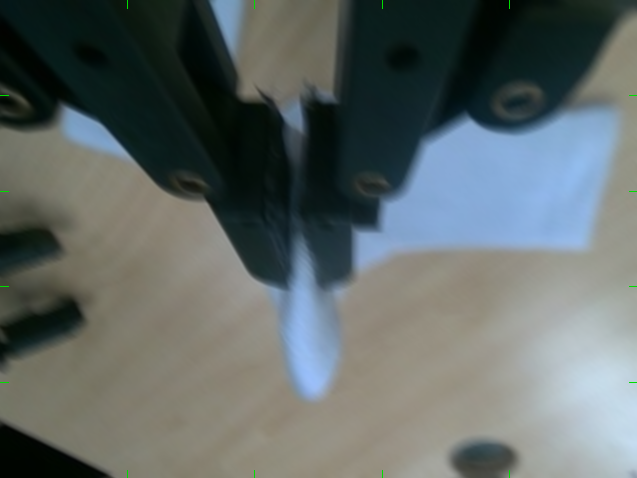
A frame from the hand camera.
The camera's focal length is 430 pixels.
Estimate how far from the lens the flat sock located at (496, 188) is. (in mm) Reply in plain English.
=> Close to 204 mm.
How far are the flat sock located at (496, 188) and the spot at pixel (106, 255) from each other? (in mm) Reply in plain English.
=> It comes to 220 mm.
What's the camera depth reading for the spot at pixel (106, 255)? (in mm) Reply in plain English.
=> Somewhere near 259 mm.
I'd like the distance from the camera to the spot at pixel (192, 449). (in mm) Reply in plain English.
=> Looks like 351 mm.
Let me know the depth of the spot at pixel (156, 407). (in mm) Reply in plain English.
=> Approximately 328 mm.
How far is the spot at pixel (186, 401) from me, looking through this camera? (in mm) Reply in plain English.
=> About 320 mm.
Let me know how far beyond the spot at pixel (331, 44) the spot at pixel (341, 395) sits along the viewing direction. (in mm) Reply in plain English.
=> Around 114 mm, I think.
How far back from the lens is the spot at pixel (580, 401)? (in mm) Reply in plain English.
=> I'd estimate 269 mm.
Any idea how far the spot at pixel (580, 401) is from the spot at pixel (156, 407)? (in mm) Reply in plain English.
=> About 298 mm.
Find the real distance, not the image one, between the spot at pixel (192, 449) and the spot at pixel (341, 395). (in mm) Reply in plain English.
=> About 145 mm, straight-line.
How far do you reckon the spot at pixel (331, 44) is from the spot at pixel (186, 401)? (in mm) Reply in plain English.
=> That's roughly 265 mm.
